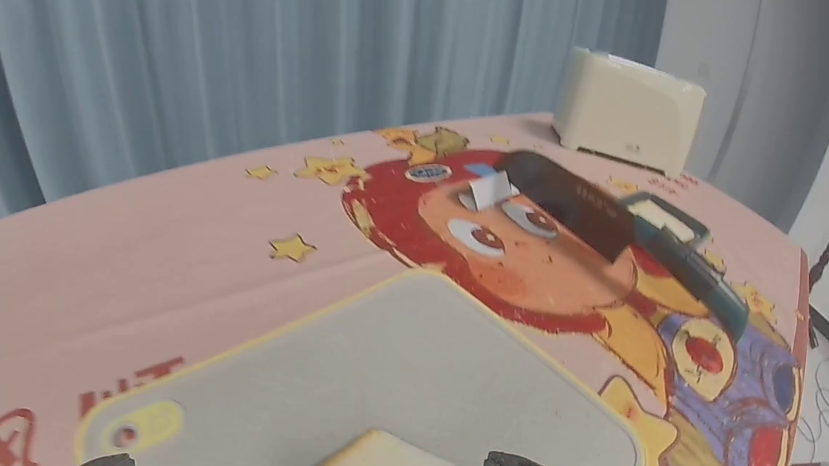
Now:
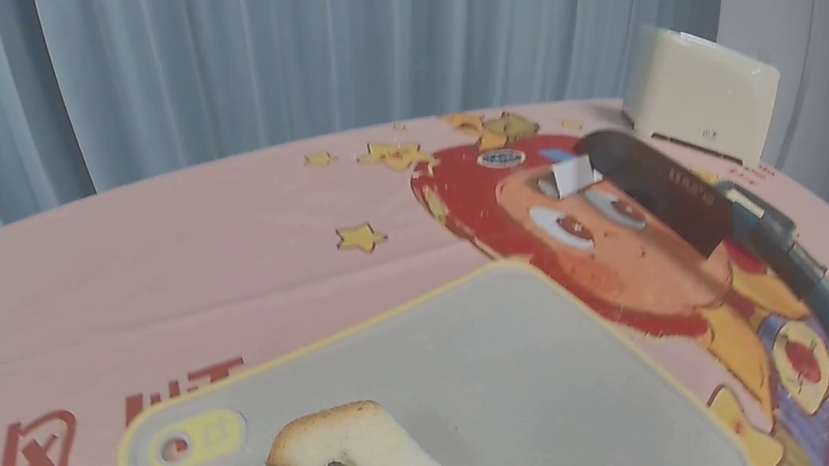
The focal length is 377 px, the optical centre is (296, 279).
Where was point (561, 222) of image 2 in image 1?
[476, 232]
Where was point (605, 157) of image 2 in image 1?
[520, 173]
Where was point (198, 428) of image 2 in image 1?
[144, 418]
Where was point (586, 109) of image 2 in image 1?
[517, 124]
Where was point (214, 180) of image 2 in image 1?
[159, 192]
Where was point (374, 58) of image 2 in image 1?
[319, 69]
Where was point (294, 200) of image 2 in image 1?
[233, 213]
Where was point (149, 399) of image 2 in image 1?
[101, 395]
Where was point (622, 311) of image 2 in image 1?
[522, 312]
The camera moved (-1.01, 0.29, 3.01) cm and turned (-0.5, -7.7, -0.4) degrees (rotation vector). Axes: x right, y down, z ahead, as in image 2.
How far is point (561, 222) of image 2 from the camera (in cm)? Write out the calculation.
In image 1: (476, 232)
Lens distortion: too large to triangulate
Estimated depth ~ 26.3 cm
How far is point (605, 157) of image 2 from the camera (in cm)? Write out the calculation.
In image 1: (520, 173)
Lens distortion: too large to triangulate
Estimated depth ~ 26.8 cm
